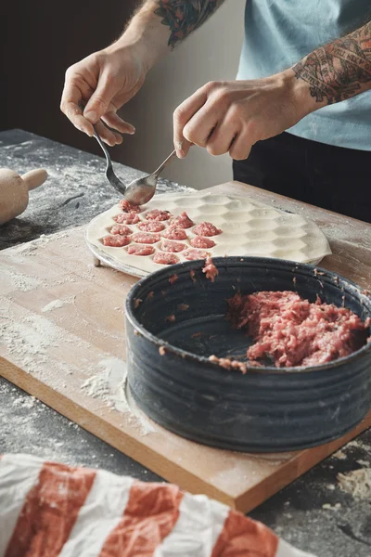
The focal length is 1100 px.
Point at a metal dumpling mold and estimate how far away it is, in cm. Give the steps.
Position in the image: (233, 238)
Edges: (86, 232), (322, 232)
Span in the image = 322 − 86 = 236 px
Physical span ≈ 25.7 cm
Distance = focal length × physical span / span in the image = 1100 × 25.7 / 236 = 119.8 cm
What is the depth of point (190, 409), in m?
0.863
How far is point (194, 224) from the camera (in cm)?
121.2
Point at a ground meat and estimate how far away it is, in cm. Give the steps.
Position in the image: (296, 329)
Edges: (227, 316), (364, 342)
Span in the image = √((364 − 227)² + (342 − 316)²) = 139 px
Physical span ≈ 11.9 cm
Distance = focal length × physical span / span in the image = 1100 × 11.9 / 139 = 94.2 cm
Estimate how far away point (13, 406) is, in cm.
94.2
